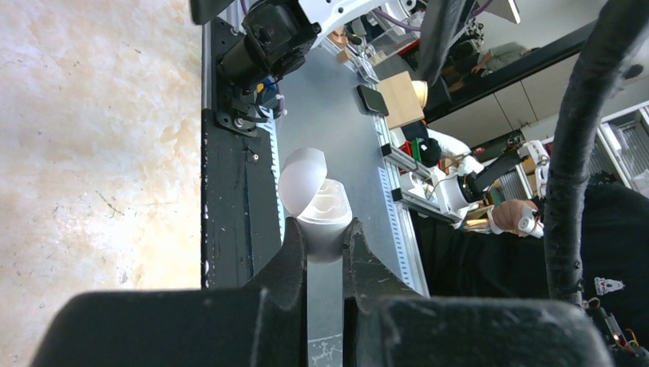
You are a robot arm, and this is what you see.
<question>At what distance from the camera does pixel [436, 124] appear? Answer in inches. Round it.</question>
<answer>166 inches.</answer>
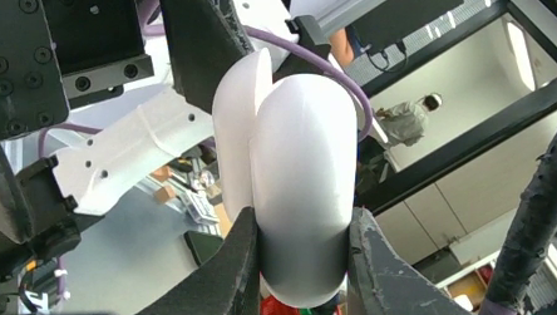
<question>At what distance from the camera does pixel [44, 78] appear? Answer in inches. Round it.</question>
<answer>8 inches.</answer>
